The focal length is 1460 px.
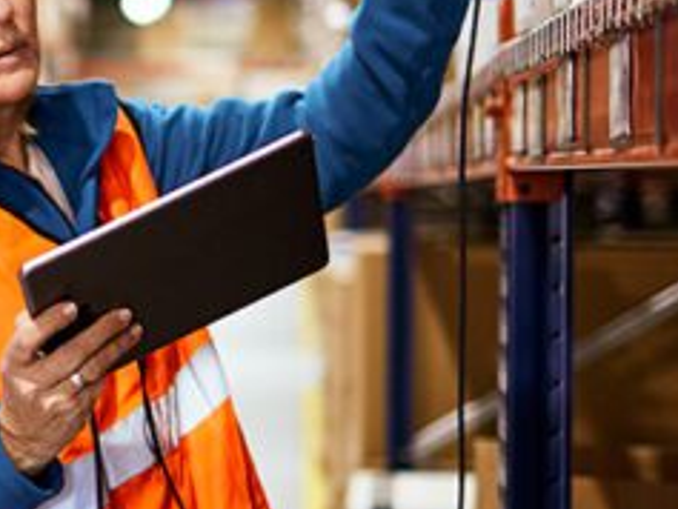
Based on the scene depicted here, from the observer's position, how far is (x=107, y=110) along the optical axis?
1801mm

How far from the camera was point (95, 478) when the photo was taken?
158 centimetres

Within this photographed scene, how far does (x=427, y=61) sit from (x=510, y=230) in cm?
28

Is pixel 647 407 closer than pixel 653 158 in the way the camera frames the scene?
No

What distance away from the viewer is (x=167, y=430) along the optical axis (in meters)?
1.67

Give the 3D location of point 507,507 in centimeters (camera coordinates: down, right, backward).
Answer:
(32, 21, -193)

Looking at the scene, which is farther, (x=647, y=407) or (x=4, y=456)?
(x=647, y=407)

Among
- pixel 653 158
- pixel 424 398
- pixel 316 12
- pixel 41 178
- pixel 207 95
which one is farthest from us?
pixel 207 95

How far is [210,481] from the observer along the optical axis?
1.67 meters

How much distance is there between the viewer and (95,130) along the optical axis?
5.79 ft

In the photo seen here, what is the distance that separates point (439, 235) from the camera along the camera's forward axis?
5076mm

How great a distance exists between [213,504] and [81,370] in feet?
1.20

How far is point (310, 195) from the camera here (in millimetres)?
1467

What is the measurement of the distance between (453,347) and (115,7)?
21.5 metres

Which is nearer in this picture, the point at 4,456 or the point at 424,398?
the point at 4,456

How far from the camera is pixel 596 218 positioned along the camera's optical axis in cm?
724

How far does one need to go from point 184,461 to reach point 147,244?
1.31 ft

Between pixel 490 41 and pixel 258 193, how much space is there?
1347 millimetres

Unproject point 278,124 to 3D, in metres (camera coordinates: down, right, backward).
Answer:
(-0.17, -0.08, -1.94)

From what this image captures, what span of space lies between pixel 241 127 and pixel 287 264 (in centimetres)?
49

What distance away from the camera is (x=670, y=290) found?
3.66 meters

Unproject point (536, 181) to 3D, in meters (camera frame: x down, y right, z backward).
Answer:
(-0.10, 0.26, -1.94)

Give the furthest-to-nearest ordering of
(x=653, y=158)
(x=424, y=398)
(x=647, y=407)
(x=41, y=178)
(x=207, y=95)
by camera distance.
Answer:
(x=207, y=95) > (x=424, y=398) > (x=647, y=407) > (x=41, y=178) > (x=653, y=158)
